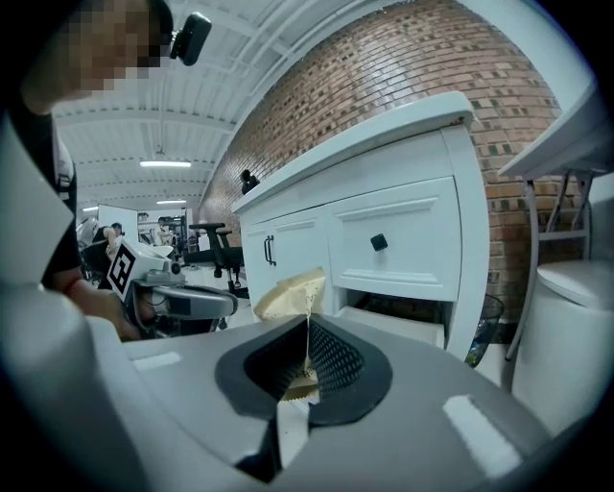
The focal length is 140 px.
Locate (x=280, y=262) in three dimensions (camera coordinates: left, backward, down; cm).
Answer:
(10.8, -56.0, 7.1)

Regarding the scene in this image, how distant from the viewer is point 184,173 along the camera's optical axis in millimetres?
3197

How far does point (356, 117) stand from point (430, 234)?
0.84 m

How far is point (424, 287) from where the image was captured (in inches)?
8.73

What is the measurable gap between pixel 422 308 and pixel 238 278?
1300 mm

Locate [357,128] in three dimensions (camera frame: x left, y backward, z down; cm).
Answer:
(-9.9, -23.8, -23.5)

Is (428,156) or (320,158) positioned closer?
(428,156)

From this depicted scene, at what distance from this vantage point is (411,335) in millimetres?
266

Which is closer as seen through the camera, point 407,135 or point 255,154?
point 407,135

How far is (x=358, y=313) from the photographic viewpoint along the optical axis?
0.37 m

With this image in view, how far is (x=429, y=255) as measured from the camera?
0.696 feet

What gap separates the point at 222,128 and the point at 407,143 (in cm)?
314.9

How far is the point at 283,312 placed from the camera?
0.11 metres

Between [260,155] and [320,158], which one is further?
[260,155]

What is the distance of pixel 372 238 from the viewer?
10.86 inches

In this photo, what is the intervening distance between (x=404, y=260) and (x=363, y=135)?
0.26 metres

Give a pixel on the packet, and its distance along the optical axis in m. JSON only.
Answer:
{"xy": [289, 293], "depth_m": 0.117}

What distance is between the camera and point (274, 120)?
1.18 m
